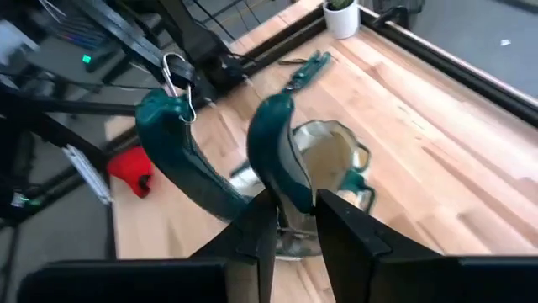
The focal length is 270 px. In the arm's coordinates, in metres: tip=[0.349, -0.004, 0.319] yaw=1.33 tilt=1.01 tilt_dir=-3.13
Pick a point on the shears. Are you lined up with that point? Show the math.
Shears: pixel (282, 189)
Spot straight below the gripper: (300, 197)
Offset right in the picture ≈ -0.001 m
Offset up in the picture ≈ -0.005 m (as if seen from straight overhead; perspective puts the point's pixel above the landing spot)
Picture right, in the arm's axes = (cos(yaw), sin(yaw)) = (cos(1.33), sin(1.33)) = (0.238, 0.971)
Picture up, in the arm's axes = (-sin(yaw), cos(yaw)) = (-0.971, 0.238)
Move = offset right * picture right + offset up * picture up = -0.001 * (0.238, 0.971) + (-0.005) * (-0.971, 0.238) = (0.005, -0.002) m
Goal = tip + move = (0.349, -0.004) + (0.005, -0.002) = (0.354, -0.006) m
Length of the move = sqrt(0.005^2 + (-0.002)^2) = 0.005 m
Lined up (within 0.02 m)? 0.005 < 0.02, so yes
